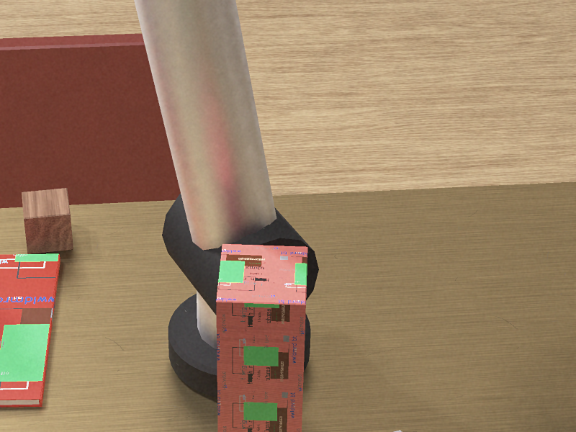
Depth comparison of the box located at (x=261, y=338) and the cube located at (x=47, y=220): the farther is the cube.
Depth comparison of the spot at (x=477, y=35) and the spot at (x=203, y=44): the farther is the spot at (x=477, y=35).
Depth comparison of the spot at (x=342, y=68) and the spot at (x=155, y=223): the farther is the spot at (x=342, y=68).
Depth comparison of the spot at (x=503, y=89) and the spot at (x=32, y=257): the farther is the spot at (x=503, y=89).
